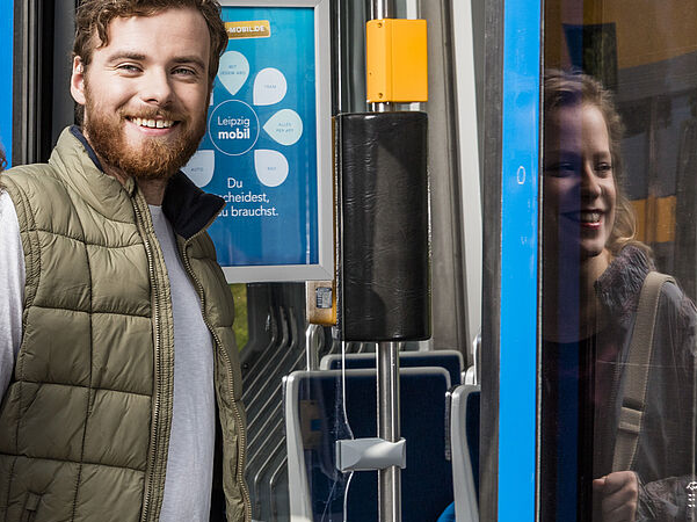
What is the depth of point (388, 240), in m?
2.611
